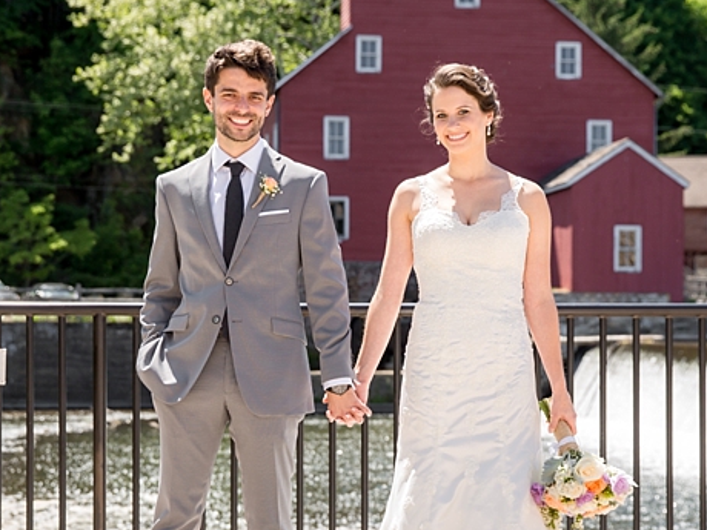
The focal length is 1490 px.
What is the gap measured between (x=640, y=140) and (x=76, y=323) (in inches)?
629

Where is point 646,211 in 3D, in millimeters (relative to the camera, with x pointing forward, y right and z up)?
(39380, 7716, 1415)

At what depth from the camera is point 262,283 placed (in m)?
4.45

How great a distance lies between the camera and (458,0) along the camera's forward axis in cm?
3798

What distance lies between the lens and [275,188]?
4425mm

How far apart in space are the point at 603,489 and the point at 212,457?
1190 millimetres

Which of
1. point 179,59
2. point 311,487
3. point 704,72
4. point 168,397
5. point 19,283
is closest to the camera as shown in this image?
point 168,397

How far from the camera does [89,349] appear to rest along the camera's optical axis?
3538 cm

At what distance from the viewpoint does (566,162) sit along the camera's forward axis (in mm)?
40029

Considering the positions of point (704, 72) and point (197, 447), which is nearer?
point (197, 447)

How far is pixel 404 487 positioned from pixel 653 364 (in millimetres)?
25285

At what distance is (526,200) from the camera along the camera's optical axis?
4.75m

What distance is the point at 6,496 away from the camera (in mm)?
17145

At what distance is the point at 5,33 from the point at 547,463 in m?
50.1

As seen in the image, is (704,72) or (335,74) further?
(704,72)

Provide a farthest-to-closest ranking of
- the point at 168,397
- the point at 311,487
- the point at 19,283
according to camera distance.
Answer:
the point at 19,283 → the point at 311,487 → the point at 168,397

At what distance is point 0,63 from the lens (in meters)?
53.4

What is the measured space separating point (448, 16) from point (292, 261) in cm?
3429

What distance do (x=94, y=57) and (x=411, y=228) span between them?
37641 millimetres

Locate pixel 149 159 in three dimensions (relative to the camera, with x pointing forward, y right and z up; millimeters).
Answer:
(50900, -6911, 3594)

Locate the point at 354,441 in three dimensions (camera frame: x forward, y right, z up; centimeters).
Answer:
(2321, 1, -275)

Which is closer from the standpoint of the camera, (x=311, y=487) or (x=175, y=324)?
(x=175, y=324)

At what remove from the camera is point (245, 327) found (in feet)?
14.4
